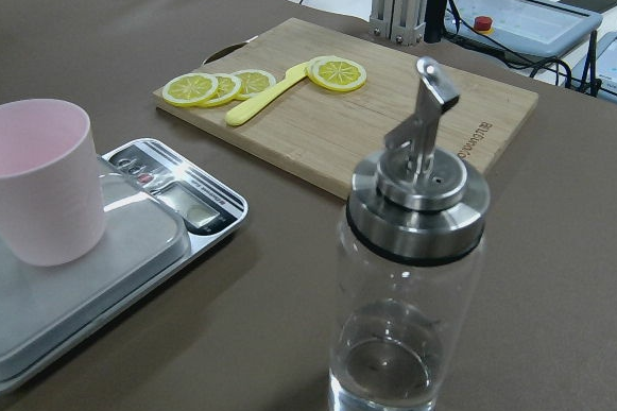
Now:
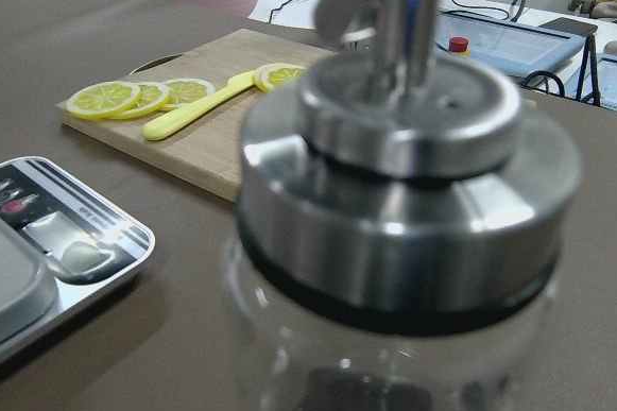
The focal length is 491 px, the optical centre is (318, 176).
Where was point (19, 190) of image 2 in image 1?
[145, 165]
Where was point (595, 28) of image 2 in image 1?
out of view
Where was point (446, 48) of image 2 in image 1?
[472, 26]
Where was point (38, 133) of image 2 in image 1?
[140, 115]
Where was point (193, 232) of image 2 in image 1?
[269, 198]
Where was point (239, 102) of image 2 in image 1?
[295, 92]
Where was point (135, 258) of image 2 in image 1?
[236, 217]
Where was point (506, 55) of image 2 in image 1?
[526, 34]
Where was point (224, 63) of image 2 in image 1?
[280, 53]
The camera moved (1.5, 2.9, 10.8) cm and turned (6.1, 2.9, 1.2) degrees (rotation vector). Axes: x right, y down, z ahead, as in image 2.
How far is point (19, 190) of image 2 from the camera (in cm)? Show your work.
Match in image 1: (145, 165)
Lens distortion: small
Without the rotation = (145, 165) rotated by (-6.1, -2.9, -1.2) degrees = (116, 222)
Shift in x = 116 - 19 = 97 px
Pixels from centre = 116 - 318 = -202 px
Depth = (focal length × move right - pixels from centre × move ahead) / shift = (491 × 1.5 - (-202) × 10.8) / 97 = (736.5 - (-2181.6)) / 97 = 2918.1 / 97 = 30.1 cm
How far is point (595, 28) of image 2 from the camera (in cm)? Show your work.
Match in image 1: out of view, so can't triangulate
Depth by eye ≈ 94.8 cm
